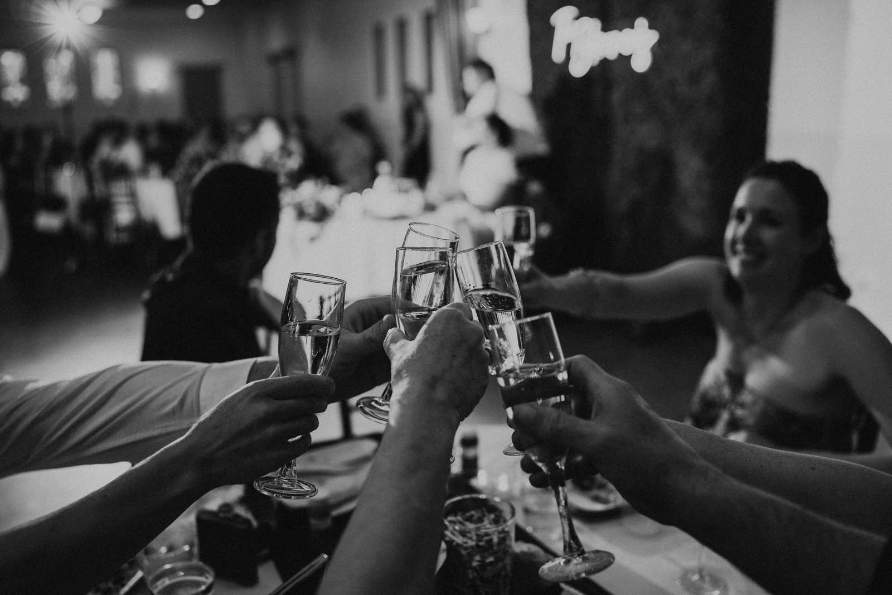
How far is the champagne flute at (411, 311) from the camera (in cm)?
100.6
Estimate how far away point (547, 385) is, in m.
0.87
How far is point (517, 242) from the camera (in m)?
1.60
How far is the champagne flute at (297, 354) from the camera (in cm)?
96.3
